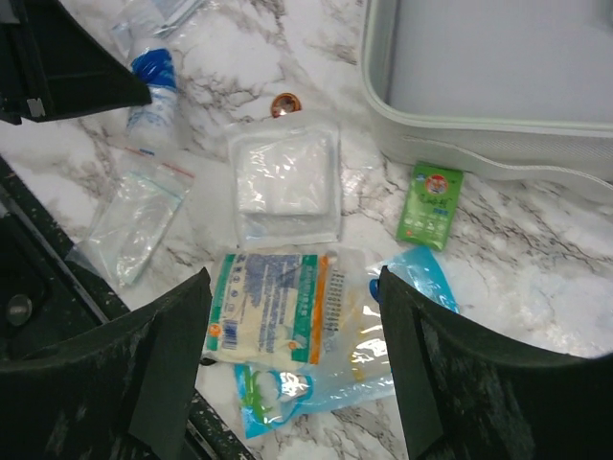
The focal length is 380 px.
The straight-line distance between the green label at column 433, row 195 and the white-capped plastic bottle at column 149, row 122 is 21.5 cm.
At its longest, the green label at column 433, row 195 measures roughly 5.6 cm.
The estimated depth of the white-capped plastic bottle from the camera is 27.9 cm.
